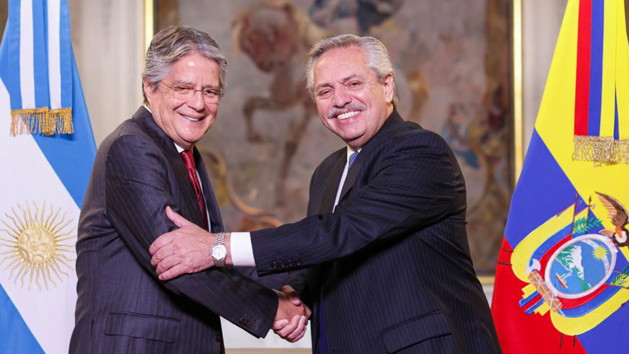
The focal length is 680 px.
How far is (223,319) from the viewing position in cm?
607

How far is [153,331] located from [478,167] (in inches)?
178

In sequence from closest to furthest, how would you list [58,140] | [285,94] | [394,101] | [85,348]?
[85,348] < [394,101] < [58,140] < [285,94]

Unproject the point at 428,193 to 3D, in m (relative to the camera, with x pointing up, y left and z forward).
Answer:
(-0.06, -0.43, 2.57)

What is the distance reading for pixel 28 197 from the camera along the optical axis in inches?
139

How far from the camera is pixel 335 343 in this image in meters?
2.57

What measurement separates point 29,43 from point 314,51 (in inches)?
64.3

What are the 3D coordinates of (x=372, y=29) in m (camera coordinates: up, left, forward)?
(1.37, -0.54, 6.25)

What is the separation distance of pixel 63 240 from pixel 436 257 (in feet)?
6.56

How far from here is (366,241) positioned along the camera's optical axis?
8.11 ft

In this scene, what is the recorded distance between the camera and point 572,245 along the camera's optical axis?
339cm

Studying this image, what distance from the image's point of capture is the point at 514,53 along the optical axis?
6.27 meters

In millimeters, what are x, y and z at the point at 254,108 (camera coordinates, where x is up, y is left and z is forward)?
(638, 556, 6237)

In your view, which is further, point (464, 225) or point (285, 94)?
point (285, 94)

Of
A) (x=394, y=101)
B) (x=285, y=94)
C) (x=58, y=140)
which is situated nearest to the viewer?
(x=394, y=101)

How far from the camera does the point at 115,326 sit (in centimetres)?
236

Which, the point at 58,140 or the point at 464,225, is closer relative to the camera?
the point at 464,225

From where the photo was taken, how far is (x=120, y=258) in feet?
8.11

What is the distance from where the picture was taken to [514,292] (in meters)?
3.50

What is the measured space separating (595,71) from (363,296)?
1.82m

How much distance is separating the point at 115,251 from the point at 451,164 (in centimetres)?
132

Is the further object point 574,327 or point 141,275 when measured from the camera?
point 574,327

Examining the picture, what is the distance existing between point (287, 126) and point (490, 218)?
2.08 m
